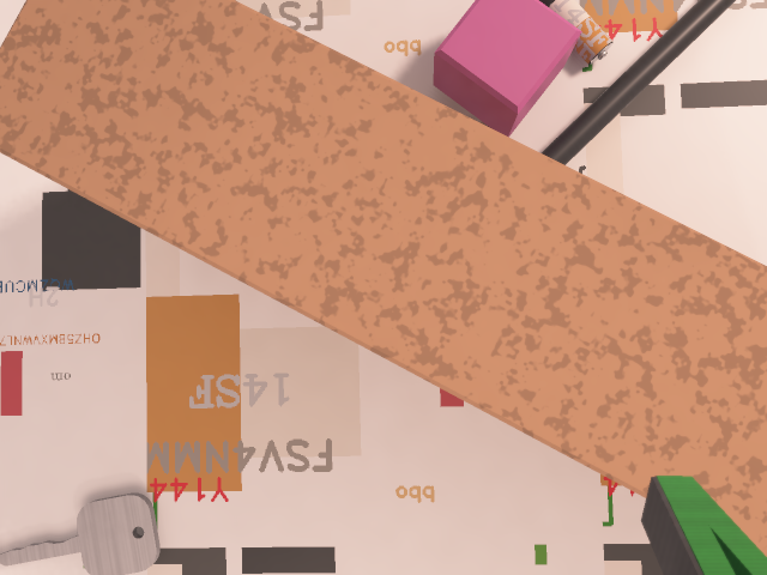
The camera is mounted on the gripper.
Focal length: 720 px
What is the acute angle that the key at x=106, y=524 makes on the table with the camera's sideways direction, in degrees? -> 11 deg
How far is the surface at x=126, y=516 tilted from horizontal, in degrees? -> 0 deg
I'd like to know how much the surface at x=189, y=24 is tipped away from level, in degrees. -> 0 deg
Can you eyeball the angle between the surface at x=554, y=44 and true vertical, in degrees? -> 90 deg
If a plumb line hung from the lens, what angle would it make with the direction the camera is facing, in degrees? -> 5 deg
